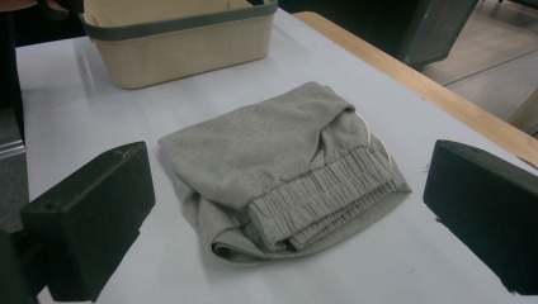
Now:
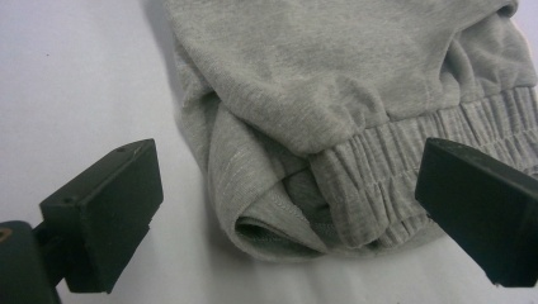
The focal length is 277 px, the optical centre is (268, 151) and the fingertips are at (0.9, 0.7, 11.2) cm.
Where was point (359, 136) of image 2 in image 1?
[268, 194]
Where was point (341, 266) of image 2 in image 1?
[283, 267]
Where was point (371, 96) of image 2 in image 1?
[271, 174]
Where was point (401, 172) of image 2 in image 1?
[294, 207]
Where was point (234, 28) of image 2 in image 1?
[202, 158]
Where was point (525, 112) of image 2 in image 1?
[364, 160]
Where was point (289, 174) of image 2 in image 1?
[243, 224]
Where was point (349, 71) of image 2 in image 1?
[267, 163]
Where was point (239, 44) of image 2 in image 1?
[206, 166]
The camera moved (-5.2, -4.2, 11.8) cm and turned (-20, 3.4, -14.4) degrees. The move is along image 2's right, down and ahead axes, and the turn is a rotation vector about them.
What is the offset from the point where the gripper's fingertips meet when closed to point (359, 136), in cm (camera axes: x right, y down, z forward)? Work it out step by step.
Match in image 1: (268, 194)
Lens distortion: small
Corrected for the turn = (268, 194) rotated by (20, -3.4, 14.4) degrees = (253, 94)
Parallax in x = 253 - 359 = -106 px
Pixels from centre = 253 - 268 = -15 px
Depth = (focal length * move right - pixels from centre * move ahead) / parallax = (277 * (-5.2) - (-15) * 11.8) / (-106) = (-1440.4 - (-177)) / (-106) = -1263.4 / (-106) = 11.9 cm
Right of the camera = (x - centre x) * depth / focal length = (359 - 268) * 11.9 / 277 = 3.9 cm
Down from the camera = (y - centre y) * depth / focal length = (136 - 151) * 11.9 / 277 = -0.6 cm
From the fingertips = (right, down, depth) - fingertips = (3.9, -0.6, 11.9) - (0.9, 0.7, 11.2) = (3.0, -1.3, 0.7) cm
If I closed now, would that point be between the fingertips? maybe
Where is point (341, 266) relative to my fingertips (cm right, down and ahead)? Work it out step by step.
Match in image 1: (283, 267)
Lens distortion: small
Corrected for the turn = (283, 267) rotated by (20, -3.4, 14.4) degrees = (251, 163)
Parallax in y = 163 - 266 = -103 px
Pixels from centre = 163 - 151 = 12 px
Depth = (focal length * move down - pixels from centre * move ahead) / parallax = (277 * (-4.2) - 12 * 11.8) / (-103) = (-1163.4 - 141.6) / (-103) = -1305 / (-103) = 12.7 cm
Right of the camera = (x - centre x) * depth / focal length = (341 - 268) * 12.7 / 277 = 3.3 cm
Down from the camera = (y - centre y) * depth / focal length = (266 - 151) * 12.7 / 277 = 5.3 cm
From the fingertips = (right, down, depth) - fingertips = (3.3, 5.3, 12.7) - (0.9, 0.7, 11.2) = (2.4, 4.6, 1.5) cm
If I closed now, would that point be between the fingertips? no
